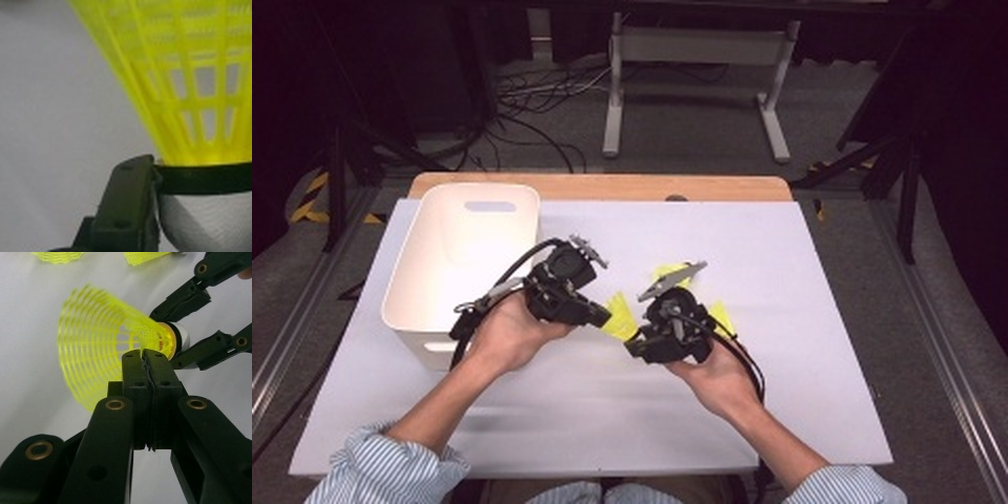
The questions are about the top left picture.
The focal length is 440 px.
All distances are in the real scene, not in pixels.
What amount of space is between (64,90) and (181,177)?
0.15 metres

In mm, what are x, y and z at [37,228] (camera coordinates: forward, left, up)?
(195, 38, -45)

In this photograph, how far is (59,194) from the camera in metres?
0.20

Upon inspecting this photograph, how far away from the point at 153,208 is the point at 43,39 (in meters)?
0.17

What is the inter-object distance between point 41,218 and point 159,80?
5.29 inches

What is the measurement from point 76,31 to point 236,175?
0.561 ft

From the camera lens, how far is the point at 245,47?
2.91 inches

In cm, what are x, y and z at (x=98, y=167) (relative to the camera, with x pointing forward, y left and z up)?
(19.9, 1.2, -1.9)

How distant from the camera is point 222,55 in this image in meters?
0.07

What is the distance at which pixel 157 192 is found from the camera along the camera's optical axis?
0.266 ft

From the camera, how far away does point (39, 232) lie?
19.4 centimetres

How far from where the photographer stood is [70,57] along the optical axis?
225mm

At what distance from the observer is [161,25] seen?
76 millimetres

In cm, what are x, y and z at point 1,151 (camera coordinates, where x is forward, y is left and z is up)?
(21.4, 5.8, -1.2)

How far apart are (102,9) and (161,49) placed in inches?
0.49

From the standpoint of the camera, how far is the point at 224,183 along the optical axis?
0.07m

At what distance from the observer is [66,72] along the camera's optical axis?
22.3cm
